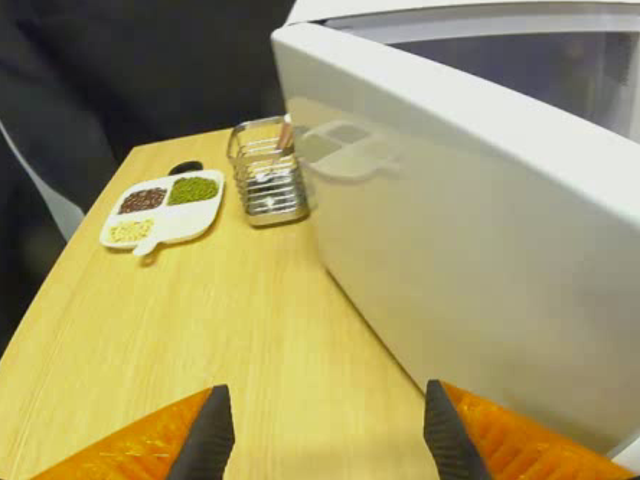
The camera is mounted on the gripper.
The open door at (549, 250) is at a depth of 12.2 cm.
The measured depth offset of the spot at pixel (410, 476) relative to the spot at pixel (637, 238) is 17.7 cm.
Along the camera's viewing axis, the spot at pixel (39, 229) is 98.9 cm out.
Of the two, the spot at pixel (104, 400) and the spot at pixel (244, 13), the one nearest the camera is the spot at pixel (104, 400).
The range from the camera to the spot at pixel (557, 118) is 12.6 cm.
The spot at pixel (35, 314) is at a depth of 45.7 cm.
